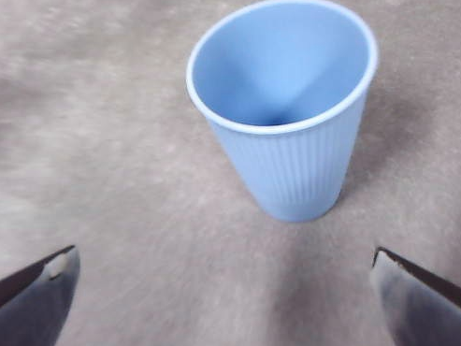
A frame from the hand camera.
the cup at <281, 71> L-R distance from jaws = Right: 3 centimetres.
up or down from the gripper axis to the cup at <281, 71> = Up.
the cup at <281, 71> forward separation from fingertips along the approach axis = 12 centimetres.
